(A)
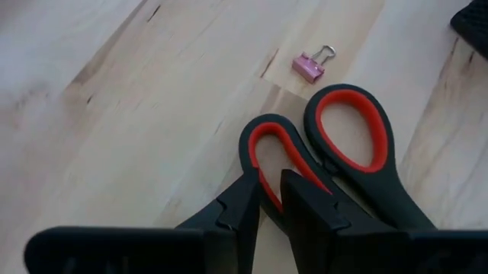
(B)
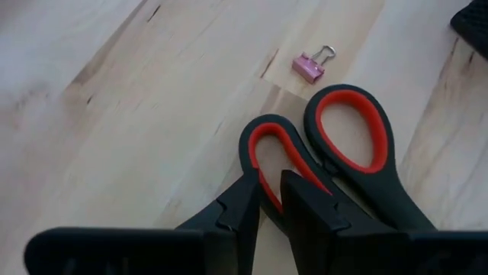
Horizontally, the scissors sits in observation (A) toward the right.
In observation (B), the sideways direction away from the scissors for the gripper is left.
